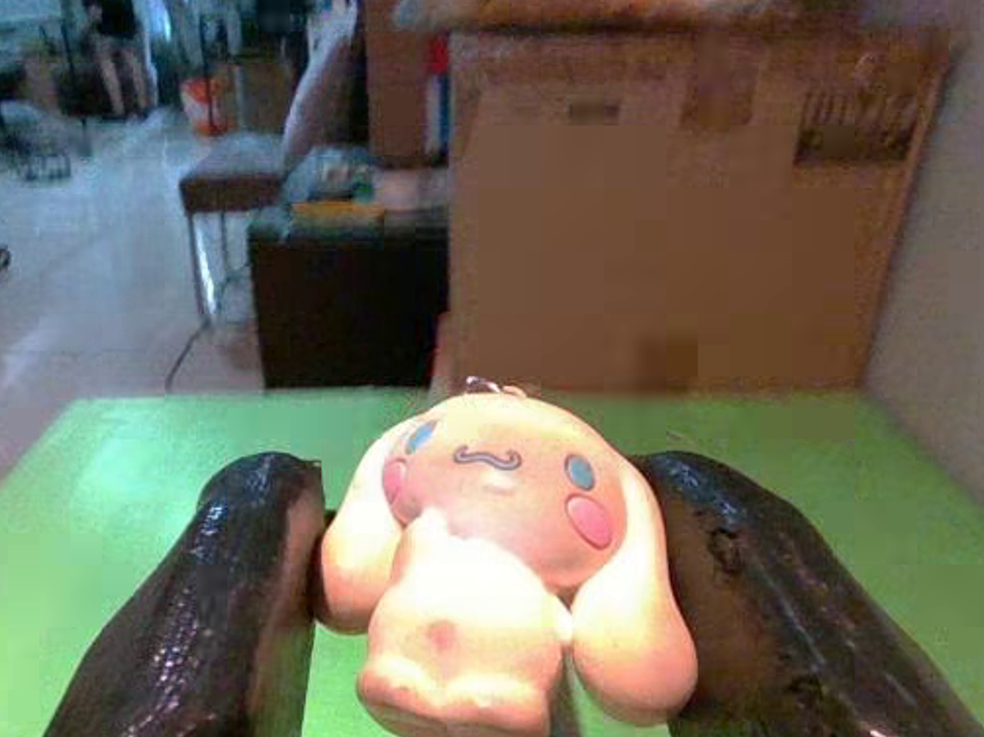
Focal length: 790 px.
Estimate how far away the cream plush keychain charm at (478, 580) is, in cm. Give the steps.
Physical span ≈ 3.8 cm
Opposite edges: (324, 623), (662, 530)
Apparent span = √((662 - 324)² + (623 - 530)²) = 351 px
Depth = focal length × physical span / apparent span = 790 × 3.8 / 351 = 8.6 cm
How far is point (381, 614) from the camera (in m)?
0.081
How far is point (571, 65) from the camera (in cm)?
50.9
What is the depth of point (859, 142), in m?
0.522
